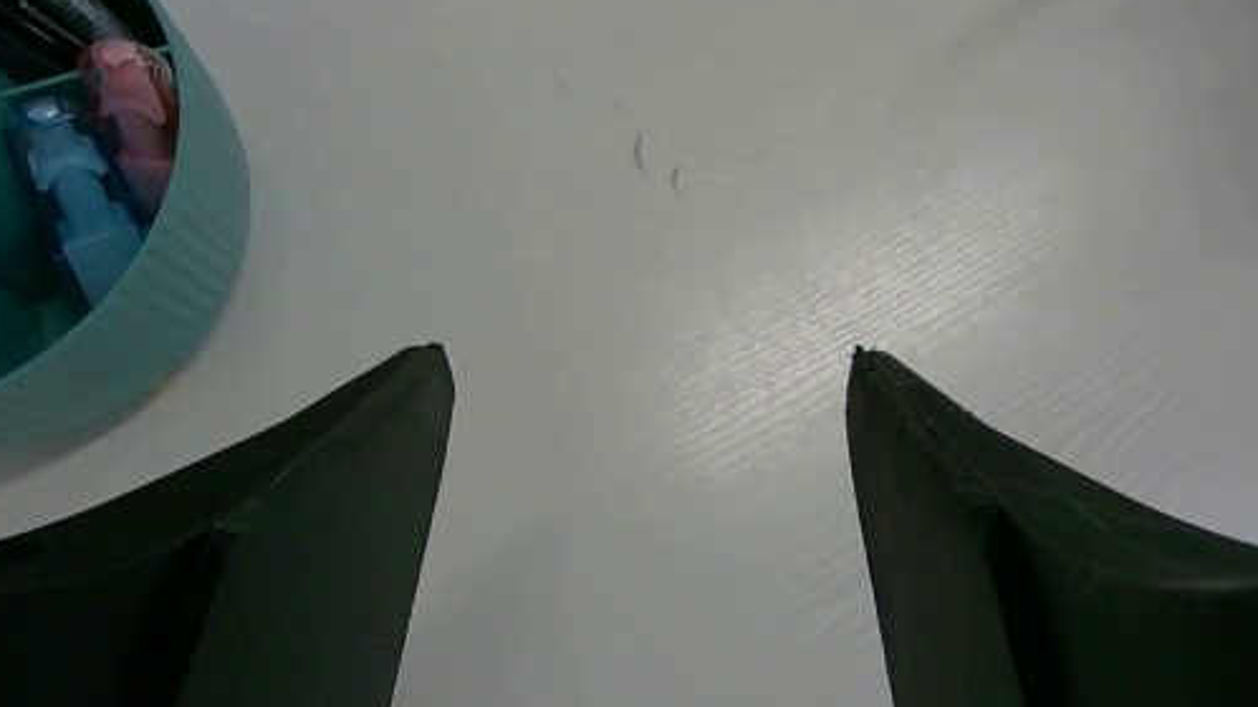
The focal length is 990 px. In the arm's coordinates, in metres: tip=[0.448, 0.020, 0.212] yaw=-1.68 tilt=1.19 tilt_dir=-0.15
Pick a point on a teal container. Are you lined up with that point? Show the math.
Teal container: pixel (26, 369)
Where the gripper would land if lowered vertically: (608, 488)
Offset right in the picture ≈ -0.140 m
Offset up in the picture ≈ 0.018 m
Picture right, in the arm's axes = (cos(yaw), sin(yaw)) = (cos(-1.68), sin(-1.68)) = (-0.109, -0.994)
Picture up, in the arm's axes = (-sin(yaw), cos(yaw)) = (0.994, -0.109)
Move = offset right · picture right + offset up · picture up = -0.140 · (-0.109, -0.994) + 0.018 · (0.994, -0.109) = (0.033, 0.137) m
Goal = tip + move = (0.448, 0.020) + (0.033, 0.137) = (0.481, 0.157) m
Distance to move = √(0.033² + 0.137²) = 0.141 m
Lined up (within 0.02 m)? 0.141 ≥ 0.02, so no
